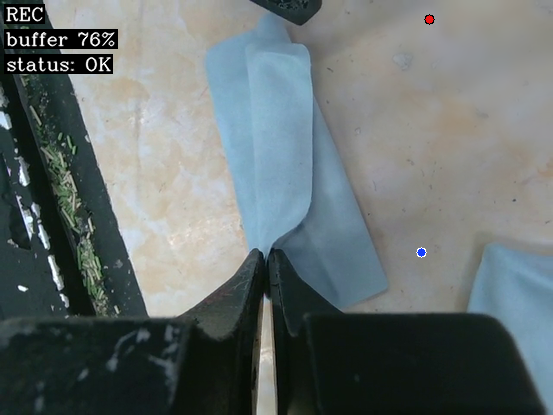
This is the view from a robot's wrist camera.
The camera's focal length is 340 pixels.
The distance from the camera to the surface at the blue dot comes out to 6.2 inches.
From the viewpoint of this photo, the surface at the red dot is 6.2 inches away.
